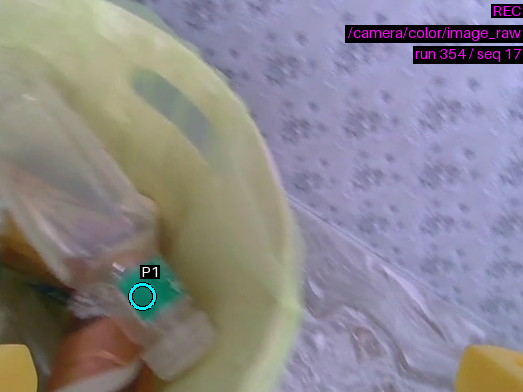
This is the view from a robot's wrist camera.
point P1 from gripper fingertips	5.5 inches
